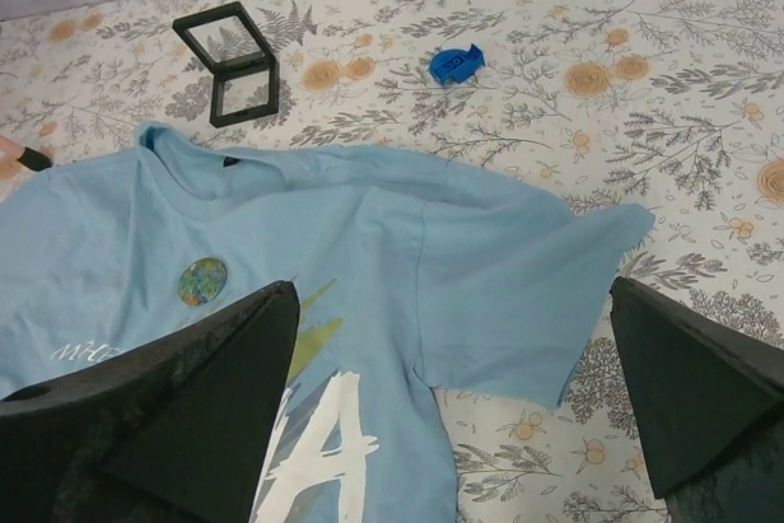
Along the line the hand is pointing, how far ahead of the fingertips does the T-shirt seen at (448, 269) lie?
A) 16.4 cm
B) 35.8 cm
A) 16.4 cm
